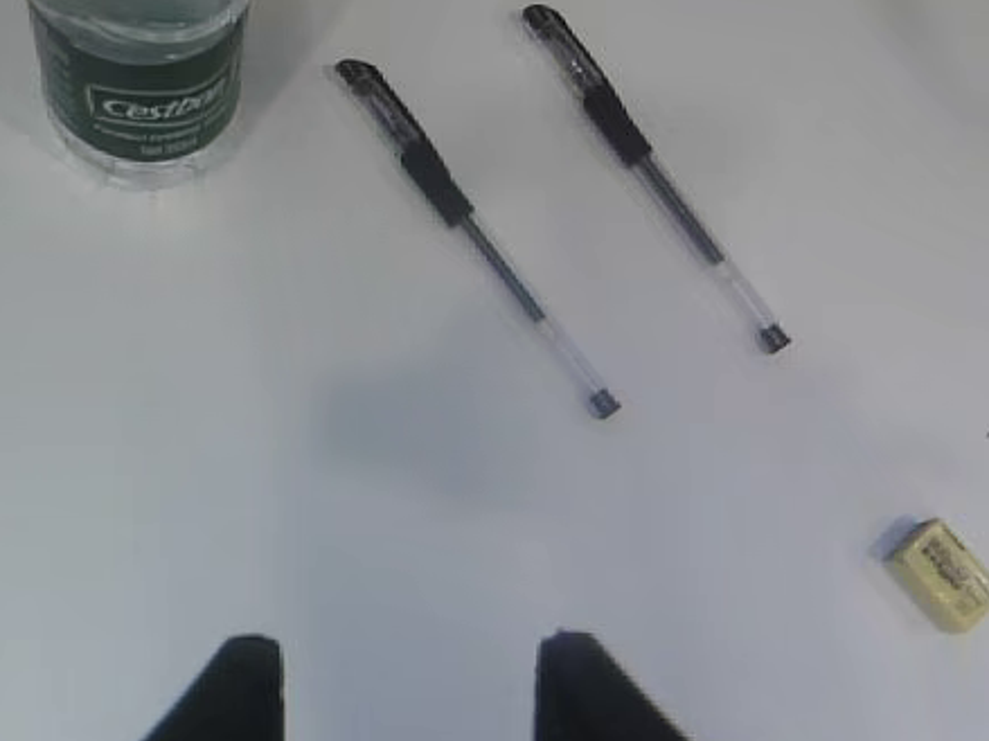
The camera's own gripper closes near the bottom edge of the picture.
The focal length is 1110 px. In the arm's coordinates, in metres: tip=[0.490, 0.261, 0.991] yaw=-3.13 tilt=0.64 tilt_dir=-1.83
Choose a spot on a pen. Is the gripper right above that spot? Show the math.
Pen: pixel (406, 138)
Spot straight below the gripper: (254, 709)
Offset right in the image ≈ 0.043 m
Offset up in the image ≈ 0.188 m
Image right, in the arm's axes = (cos(yaw), sin(yaw)) = (cos(-3.13), sin(-3.13)) = (-1.000, -0.012)
Image up, in the arm's axes = (-sin(yaw), cos(yaw)) = (0.012, -1.000)
Move = offset right × image right + offset up × image up = 0.043 × (-1.000, -0.012) + 0.188 × (0.012, -1.000) = (-0.041, -0.189) m
Goal = tip + move = (0.490, 0.261) + (-0.041, -0.189) = (0.449, 0.072) m
Distance to move = √((-0.041)² + (-0.189)²) = 0.193 m
Lined up (within 0.02 m)? 0.193 ≥ 0.02, so no
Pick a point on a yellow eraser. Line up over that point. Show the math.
Yellow eraser: pixel (933, 561)
Spot straight below the gripper: (254, 709)
Offset right in the image ≈ 0.222 m
Offset up in the image ≈ 0.049 m
Image right, in the arm's axes = (cos(yaw), sin(yaw)) = (cos(-3.13), sin(-3.13)) = (-1.000, -0.012)
Image up, in the arm's axes = (-sin(yaw), cos(yaw)) = (0.012, -1.000)
Move = offset right × image right + offset up × image up = 0.222 × (-1.000, -0.012) + 0.049 × (0.012, -1.000) = (-0.221, -0.052) m
Goal = tip + move = (0.490, 0.261) + (-0.221, -0.052) = (0.269, 0.209) m
Distance to move = √((-0.221)² + (-0.052)²) = 0.227 m
Lined up to begin with (within 0.02 m)? 0.227 ≥ 0.02, so no
